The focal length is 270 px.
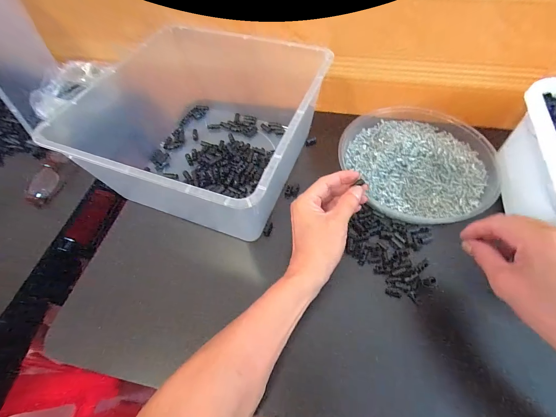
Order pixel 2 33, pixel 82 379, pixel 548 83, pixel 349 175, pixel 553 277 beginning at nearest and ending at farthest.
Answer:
pixel 553 277 → pixel 349 175 → pixel 548 83 → pixel 2 33 → pixel 82 379

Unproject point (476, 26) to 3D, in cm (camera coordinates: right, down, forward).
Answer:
(28.9, -26.5, 39.3)

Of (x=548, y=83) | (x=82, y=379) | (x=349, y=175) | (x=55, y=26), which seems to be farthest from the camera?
(x=82, y=379)

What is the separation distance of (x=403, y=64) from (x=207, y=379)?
0.540 meters

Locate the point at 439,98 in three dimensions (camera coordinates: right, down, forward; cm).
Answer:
(29.4, -20.0, 49.0)

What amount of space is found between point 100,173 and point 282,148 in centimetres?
29.6

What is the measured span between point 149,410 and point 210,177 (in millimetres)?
311

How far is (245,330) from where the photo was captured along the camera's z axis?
272mm

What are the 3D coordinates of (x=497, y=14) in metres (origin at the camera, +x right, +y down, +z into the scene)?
(0.303, -0.268, 0.372)

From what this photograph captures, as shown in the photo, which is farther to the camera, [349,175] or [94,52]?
[94,52]

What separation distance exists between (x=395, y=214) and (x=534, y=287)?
0.604 ft

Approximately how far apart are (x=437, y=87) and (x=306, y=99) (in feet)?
0.965

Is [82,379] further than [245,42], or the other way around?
[82,379]

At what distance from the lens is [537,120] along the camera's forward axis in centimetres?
33.6

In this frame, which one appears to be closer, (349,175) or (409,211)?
(349,175)

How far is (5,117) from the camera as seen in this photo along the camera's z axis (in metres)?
0.579

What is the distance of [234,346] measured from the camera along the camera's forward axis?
263 millimetres

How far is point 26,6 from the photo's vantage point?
48.6 cm

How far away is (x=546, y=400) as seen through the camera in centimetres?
32.5

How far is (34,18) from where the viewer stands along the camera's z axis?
499 mm

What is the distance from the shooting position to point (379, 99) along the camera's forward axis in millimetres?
517

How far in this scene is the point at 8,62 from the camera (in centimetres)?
46.8

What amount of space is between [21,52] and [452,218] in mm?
780
